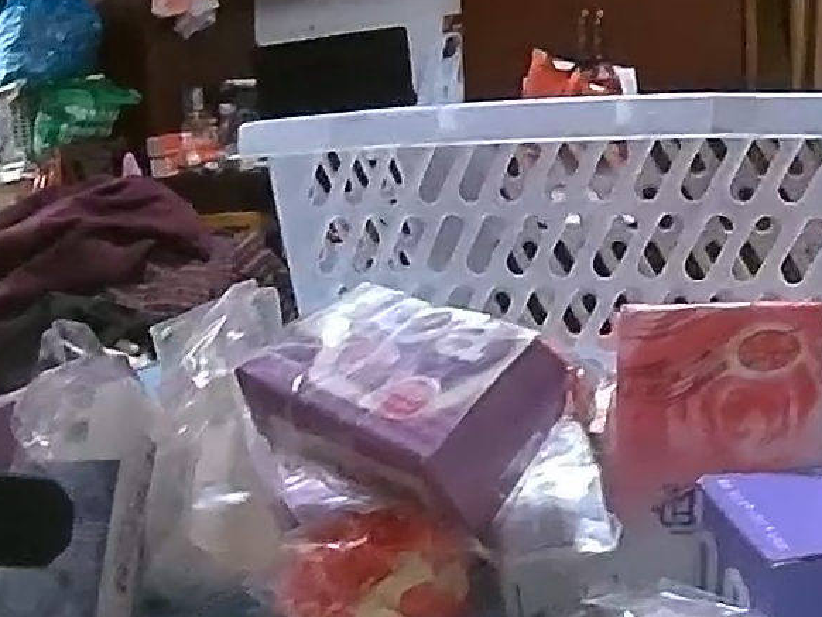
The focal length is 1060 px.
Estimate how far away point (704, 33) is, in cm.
250.2
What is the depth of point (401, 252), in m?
0.388
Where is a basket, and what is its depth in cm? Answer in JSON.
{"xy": [538, 211], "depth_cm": 36.0}
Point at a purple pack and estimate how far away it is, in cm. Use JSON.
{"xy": [435, 403], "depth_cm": 21.7}
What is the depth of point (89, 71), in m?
3.187
